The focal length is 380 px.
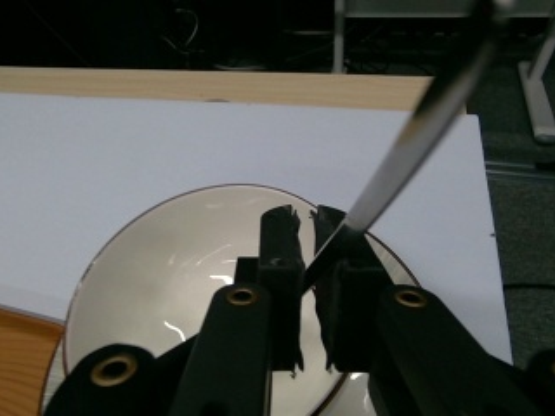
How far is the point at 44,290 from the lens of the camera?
0.241 metres

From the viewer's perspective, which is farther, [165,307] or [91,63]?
[91,63]

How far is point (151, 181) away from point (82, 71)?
0.980ft

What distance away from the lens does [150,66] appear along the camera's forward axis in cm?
140.4

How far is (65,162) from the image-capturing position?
331 mm

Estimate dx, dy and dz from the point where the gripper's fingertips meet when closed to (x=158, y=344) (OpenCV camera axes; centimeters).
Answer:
(-5.7, 5.3, 5.0)

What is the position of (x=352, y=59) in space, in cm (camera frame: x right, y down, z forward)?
(34.0, -67.1, 171.2)

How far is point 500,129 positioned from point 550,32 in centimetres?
41.1

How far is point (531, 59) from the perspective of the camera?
61.24 inches

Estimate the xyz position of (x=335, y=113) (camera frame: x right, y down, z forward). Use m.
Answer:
(0.052, -0.084, 0.338)

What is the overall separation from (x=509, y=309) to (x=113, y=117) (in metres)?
0.942

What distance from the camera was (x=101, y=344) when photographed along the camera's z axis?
14.4 cm

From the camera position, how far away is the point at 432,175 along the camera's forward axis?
27.7cm

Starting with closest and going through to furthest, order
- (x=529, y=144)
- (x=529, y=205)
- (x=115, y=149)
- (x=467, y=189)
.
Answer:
(x=467, y=189)
(x=115, y=149)
(x=529, y=205)
(x=529, y=144)

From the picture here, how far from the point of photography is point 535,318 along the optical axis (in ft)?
2.879

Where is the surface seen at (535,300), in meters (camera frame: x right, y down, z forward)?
(0.609, 0.220, 0.904)

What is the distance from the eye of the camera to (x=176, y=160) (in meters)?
0.317

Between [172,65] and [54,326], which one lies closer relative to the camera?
[54,326]

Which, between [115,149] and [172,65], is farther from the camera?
[172,65]

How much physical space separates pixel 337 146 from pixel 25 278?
24.7 cm

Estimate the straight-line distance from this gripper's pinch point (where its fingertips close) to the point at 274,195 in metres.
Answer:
0.065

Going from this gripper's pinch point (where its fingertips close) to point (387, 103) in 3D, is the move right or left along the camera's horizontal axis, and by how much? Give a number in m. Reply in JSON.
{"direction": "right", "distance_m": 0.103}

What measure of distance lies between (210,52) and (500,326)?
1.658 m

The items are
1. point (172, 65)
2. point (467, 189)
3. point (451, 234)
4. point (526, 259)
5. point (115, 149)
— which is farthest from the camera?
point (172, 65)

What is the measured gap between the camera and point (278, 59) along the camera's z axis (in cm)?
159.9

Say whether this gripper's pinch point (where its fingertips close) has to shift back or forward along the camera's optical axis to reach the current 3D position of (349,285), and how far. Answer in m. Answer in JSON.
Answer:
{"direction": "back", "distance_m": 0.040}

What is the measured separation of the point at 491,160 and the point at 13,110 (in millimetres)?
1278
